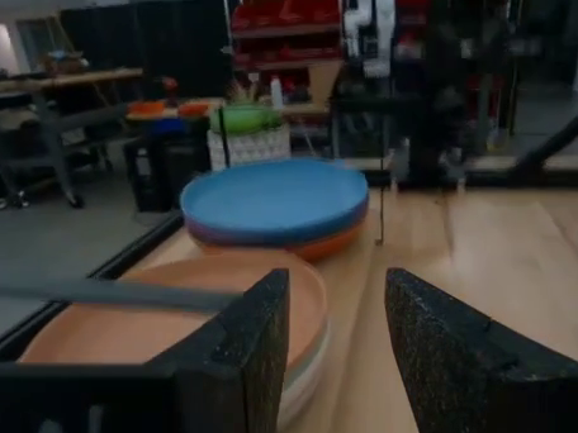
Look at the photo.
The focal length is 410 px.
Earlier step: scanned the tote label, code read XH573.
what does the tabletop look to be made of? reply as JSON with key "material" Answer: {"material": "wood"}
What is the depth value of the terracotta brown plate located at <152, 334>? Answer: approx. 303 mm
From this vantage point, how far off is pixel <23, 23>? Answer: approx. 4530 mm
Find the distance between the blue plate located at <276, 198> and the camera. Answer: approx. 482 mm
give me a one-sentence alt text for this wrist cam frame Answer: A dark two-fingered gripper hovers over a table with round plate-like dishes, with a cluttered workshop behind.
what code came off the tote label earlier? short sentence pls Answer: The tote label code was XH573.
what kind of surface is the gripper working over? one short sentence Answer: It's working over a light wood-look tabletop.
